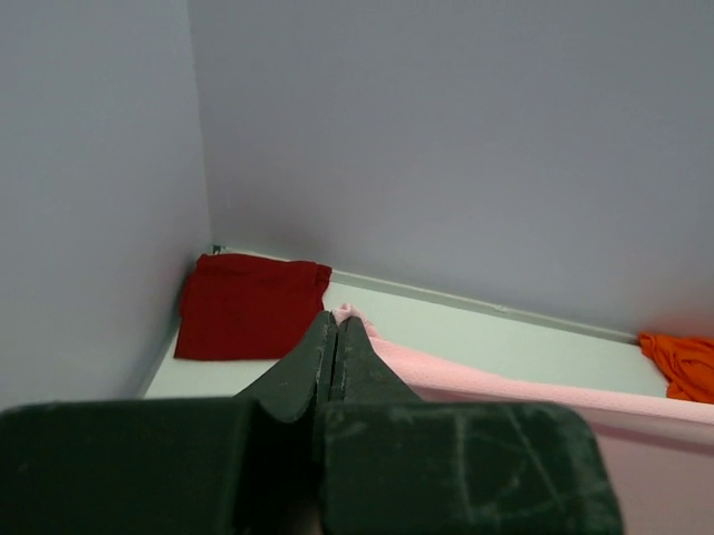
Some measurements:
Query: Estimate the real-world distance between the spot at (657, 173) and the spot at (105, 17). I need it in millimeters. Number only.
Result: 764
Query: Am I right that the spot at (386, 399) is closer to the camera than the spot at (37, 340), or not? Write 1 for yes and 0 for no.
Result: 1
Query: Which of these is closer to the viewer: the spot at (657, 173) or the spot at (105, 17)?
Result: spot at (105, 17)
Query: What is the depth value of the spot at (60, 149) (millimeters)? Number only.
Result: 407
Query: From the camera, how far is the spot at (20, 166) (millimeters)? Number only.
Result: 365
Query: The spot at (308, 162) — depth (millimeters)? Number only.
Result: 743
